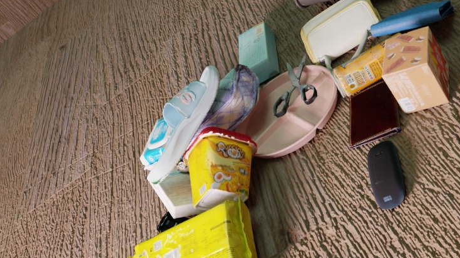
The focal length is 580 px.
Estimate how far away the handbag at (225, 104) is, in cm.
117.9
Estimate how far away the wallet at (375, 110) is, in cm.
99.1
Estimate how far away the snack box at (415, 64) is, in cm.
94.5
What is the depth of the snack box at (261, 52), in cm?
131.9
